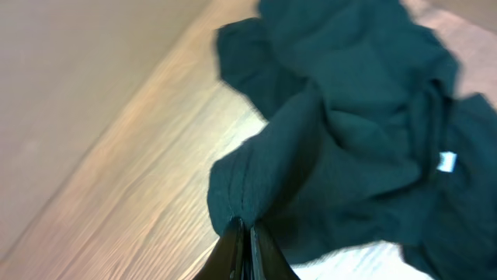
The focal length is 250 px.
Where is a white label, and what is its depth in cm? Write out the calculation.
Pixel: (447, 155)
Opposite edges: (445, 171), (449, 152)
Apparent size = √((449 - 445)² + (171 - 152)²) = 19 px
Actual size ≈ 2.5 cm
Depth = focal length · actual size / apparent size = 250 · 2.5 / 19 = 32.9 cm
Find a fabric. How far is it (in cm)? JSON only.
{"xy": [344, 72], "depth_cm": 37.8}
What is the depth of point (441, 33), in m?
0.405
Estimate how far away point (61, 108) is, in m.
0.485
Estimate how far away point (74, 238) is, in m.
0.579
